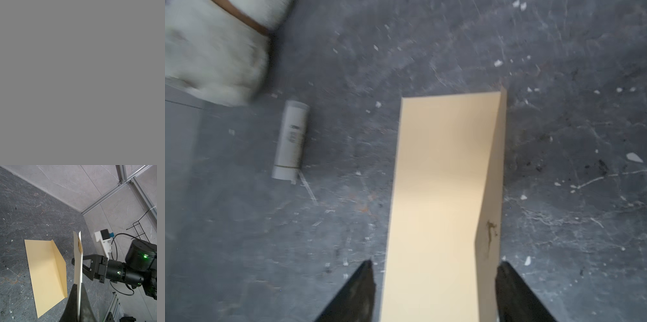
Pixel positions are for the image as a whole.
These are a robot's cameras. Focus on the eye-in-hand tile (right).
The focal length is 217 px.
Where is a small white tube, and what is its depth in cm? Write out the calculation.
Pixel: (291, 140)
Endpoints: (284, 179), (297, 101)
Span in the image = √((297 − 284)² + (179 − 101)²) = 79 px
Real span ≈ 9.8 cm
Depth = focal length × real span / span in the image = 217 × 9.8 / 79 = 26.9 cm
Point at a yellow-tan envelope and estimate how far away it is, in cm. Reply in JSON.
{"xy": [442, 188], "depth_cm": 20.5}
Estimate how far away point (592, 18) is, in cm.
17.2
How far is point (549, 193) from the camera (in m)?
0.168
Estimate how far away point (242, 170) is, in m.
0.358
